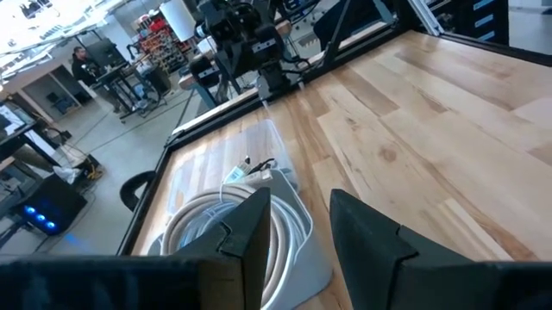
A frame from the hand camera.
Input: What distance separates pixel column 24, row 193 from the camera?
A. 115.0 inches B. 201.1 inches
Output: A.
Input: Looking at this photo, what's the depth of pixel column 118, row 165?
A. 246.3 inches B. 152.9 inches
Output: B.
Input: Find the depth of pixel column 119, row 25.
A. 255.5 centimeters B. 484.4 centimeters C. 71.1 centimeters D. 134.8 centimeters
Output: B.
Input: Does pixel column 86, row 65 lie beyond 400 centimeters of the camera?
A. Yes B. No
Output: A.
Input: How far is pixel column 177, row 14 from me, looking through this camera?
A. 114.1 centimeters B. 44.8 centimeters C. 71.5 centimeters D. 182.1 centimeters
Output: D.
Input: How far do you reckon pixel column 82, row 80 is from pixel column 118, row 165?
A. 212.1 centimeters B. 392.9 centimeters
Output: A.
